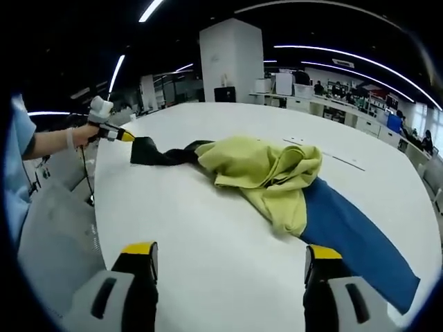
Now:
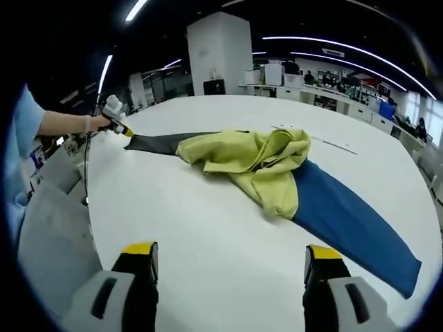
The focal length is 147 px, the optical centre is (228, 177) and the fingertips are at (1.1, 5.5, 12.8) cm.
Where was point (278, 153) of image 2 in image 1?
[290, 170]
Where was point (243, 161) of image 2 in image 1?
[255, 177]
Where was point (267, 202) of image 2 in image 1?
[277, 219]
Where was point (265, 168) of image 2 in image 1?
[276, 185]
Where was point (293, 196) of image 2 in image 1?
[302, 214]
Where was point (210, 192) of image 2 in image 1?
[220, 205]
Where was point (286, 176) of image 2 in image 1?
[296, 194]
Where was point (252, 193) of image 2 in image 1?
[262, 208]
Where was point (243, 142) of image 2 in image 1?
[256, 156]
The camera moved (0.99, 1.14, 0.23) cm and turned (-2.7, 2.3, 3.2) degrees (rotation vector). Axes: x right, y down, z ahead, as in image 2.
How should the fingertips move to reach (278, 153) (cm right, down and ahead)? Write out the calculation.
Same point in image 1: (290, 170)
Lens distortion: small
With the camera's turn undone = (290, 170) rotated by (2.7, -2.3, -3.2) degrees = (283, 160)
Shift in y = 160 - 153 = 7 px, too small to triangulate
Depth by eye: about 24.5 cm
Right of the camera: about 8.9 cm
Down from the camera: about -4.2 cm
Offset = (right, down, depth) - fingertips = (8.9, -4.2, 24.5) - (1.1, 5.5, 12.8) = (7.8, -9.7, 11.7) cm
Between the fingers? no
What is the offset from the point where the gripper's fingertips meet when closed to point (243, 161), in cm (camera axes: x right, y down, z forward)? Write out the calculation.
Same point in image 1: (255, 177)
Lens distortion: small
With the camera's turn undone = (255, 177) rotated by (2.7, -2.3, -3.2) degrees = (249, 169)
Shift in y = 169 - 161 = 8 px, too small to triangulate
Depth by eye: about 25.3 cm
Right of the camera = (x - centre x) * depth / focal length = (243 - 228) * 25.3 / 147 = 2.6 cm
Down from the camera = (y - centre y) * depth / focal length = (161 - 177) * 25.3 / 147 = -2.8 cm
Offset = (right, down, depth) - fingertips = (2.6, -2.8, 25.3) - (1.1, 5.5, 12.8) = (1.5, -8.3, 12.5) cm
Between the fingers? no
